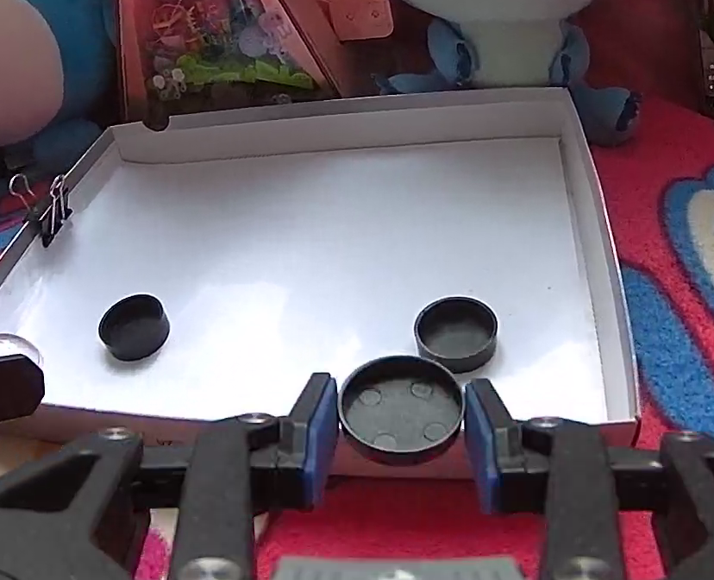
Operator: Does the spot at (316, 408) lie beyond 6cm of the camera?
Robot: yes
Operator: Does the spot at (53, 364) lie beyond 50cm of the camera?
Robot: no
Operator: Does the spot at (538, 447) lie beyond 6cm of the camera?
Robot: yes
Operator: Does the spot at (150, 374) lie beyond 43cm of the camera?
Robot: no
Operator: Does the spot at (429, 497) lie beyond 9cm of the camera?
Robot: yes
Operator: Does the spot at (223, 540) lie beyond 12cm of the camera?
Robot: no
